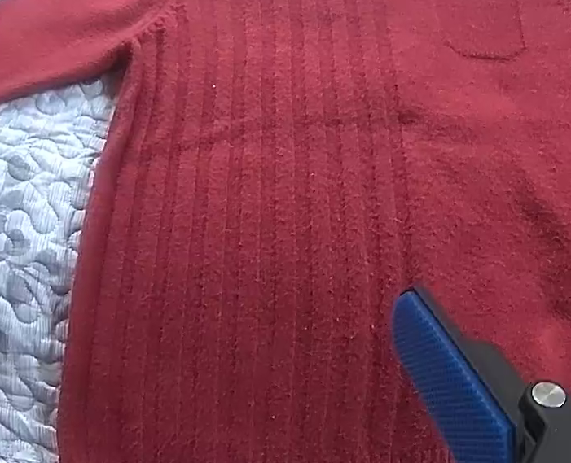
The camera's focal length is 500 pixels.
In camera coordinates, the spot at pixel x=129, y=214 has a depth of thirty-three centimetres.
The range from the camera to the spot at pixel x=292, y=105 is thirty-seven centimetres.
The distance from the camera to the spot at pixel x=277, y=44 comes out to thirty-nine centimetres.
